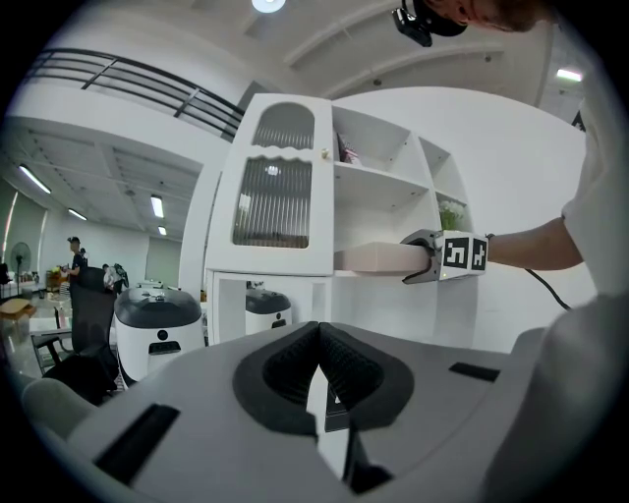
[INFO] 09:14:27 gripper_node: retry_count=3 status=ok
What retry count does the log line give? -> 3
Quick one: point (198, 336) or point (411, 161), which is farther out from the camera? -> point (198, 336)
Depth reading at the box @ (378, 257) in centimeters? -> 27
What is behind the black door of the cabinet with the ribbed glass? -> The cabinet's door is white, not black, and its ribbed glass hides what is behind it.
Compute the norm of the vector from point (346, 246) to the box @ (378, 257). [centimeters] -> 34
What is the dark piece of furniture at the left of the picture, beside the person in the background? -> An office chair
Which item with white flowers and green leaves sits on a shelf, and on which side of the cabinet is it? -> A small plant, on the right side
